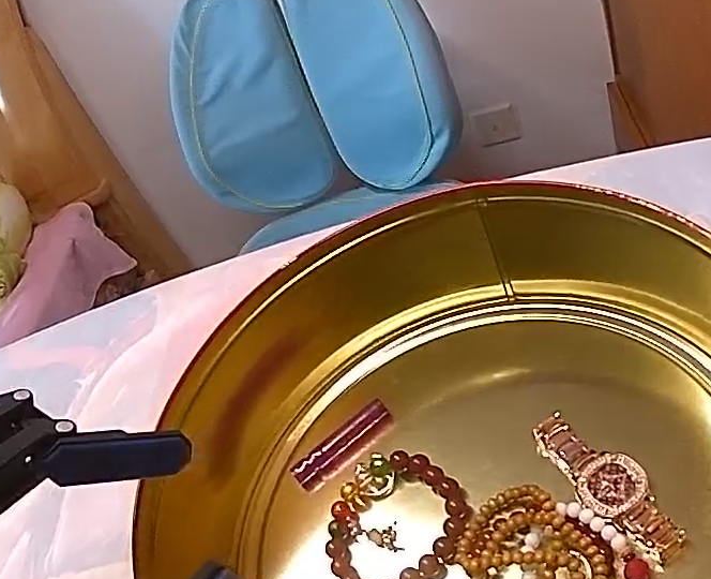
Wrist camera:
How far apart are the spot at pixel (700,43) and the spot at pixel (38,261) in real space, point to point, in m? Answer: 1.177m
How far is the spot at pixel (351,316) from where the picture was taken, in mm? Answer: 348mm
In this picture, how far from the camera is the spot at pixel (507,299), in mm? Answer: 346mm
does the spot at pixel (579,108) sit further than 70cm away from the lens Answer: Yes
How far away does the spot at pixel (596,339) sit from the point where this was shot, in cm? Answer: 31.0cm
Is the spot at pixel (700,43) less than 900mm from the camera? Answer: Yes
